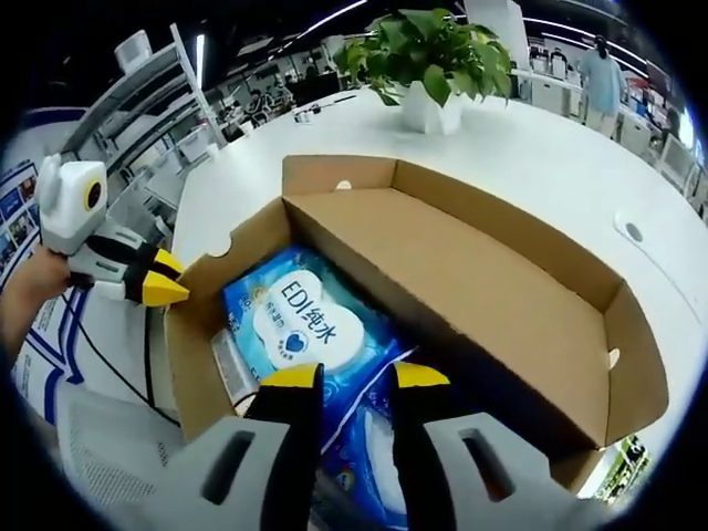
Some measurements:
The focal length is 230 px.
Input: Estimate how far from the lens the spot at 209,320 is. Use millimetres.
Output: 199
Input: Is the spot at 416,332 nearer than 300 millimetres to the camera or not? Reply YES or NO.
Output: YES
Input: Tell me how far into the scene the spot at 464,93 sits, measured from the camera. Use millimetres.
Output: 334
